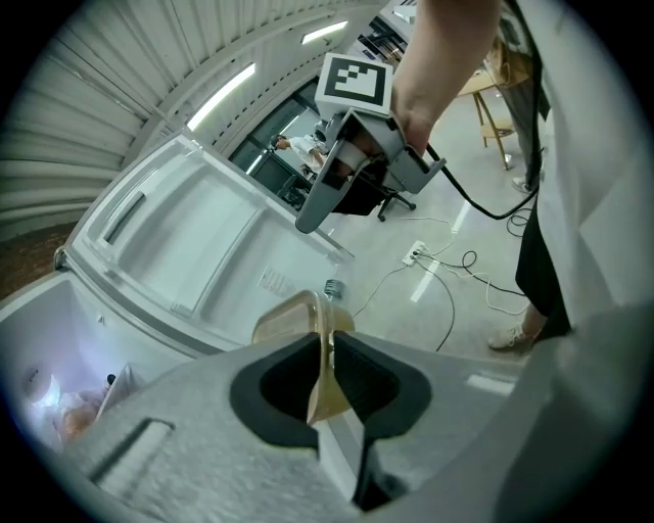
depth from camera for the surface at <222, 156>
In m, please.
Answer: About 0.377 metres from the camera.
Depth of the surface at <312, 351> from the viewer (m)?
Answer: 0.092 metres from the camera.
From where this photo was taken, how far away is the surface at <259, 189> (m)?
Answer: Maybe 0.425 metres.
Pick the farther one: the surface at <290, 159> or the surface at <199, 217>.
Answer: I think the surface at <290, 159>.
Which one is more distant from the lens: the surface at <245, 216> or the surface at <331, 181>?
Answer: The surface at <245, 216> is more distant.
What's the as-the-crow-flies distance from the surface at <290, 159> to the surface at <199, 217> (m)?
Answer: ~3.854 metres
